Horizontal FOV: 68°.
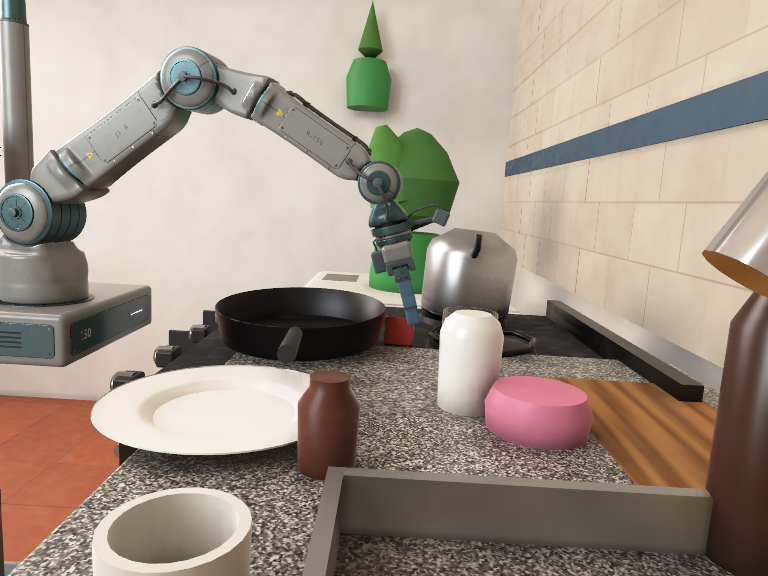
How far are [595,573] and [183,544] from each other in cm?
26.9

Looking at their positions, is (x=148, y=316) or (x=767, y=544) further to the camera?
(x=148, y=316)

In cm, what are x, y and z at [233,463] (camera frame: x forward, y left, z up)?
(50.9, 13.5, -15.8)

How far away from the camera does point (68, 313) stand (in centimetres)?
95.1

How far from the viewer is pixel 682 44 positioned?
3.567ft

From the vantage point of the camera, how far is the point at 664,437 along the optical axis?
622 mm

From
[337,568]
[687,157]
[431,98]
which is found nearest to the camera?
[337,568]

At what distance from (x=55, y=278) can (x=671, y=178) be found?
3.802 ft

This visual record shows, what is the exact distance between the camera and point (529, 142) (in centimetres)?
228.0

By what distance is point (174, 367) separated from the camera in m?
0.821

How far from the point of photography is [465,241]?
3.854 ft

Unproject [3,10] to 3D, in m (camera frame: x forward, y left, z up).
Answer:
(1.102, 0.741, 0.540)

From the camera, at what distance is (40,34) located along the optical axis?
2799mm

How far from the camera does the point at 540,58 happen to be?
2181 mm

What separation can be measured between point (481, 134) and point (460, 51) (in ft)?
1.354

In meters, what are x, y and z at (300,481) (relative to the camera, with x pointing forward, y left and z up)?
(0.484, 0.071, -0.165)

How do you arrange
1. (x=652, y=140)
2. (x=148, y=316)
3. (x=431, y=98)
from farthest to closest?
(x=431, y=98) > (x=148, y=316) > (x=652, y=140)

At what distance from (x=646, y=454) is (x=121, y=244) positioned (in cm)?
291.1

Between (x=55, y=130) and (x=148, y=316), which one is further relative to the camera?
(x=55, y=130)

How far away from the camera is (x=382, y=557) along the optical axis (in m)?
0.387

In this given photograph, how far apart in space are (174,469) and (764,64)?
95.7 centimetres

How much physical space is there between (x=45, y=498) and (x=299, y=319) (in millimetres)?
1689

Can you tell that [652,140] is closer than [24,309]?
No
